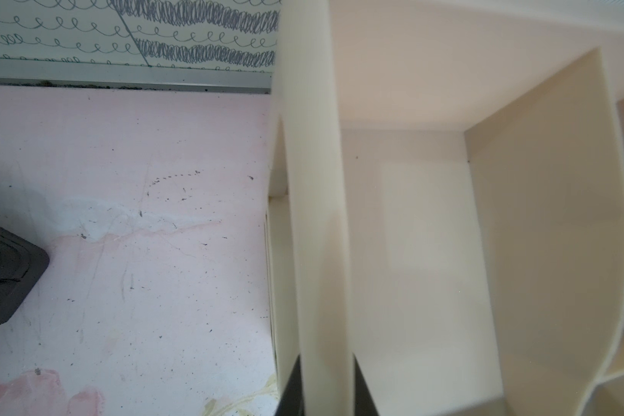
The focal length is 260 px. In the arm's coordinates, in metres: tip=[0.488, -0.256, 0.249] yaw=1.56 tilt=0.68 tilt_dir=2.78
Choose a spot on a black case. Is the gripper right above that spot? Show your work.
Black case: at (21, 266)
Spot straight below the gripper: (275, 298)
Gap right in the picture: about -0.226 m
Gap up in the picture: about 0.036 m
Picture right, in the arm's axes = (cos(yaw), sin(yaw)) = (cos(1.56), sin(1.56)) = (0.011, 1.000)
Picture up, in the arm's axes = (-sin(yaw), cos(yaw)) = (-1.000, 0.011)
Move = gap right * picture right + gap up * picture up = -0.226 * (0.011, 1.000) + 0.036 * (-1.000, 0.011) = (-0.038, -0.226) m
Goal = tip + move = (0.488, -0.256) + (-0.038, -0.226) = (0.450, -0.482) m
Distance to move = sqrt((-0.038)^2 + (-0.226)^2) = 0.229 m
Lined up (within 0.02 m)? 0.229 >= 0.02, so no
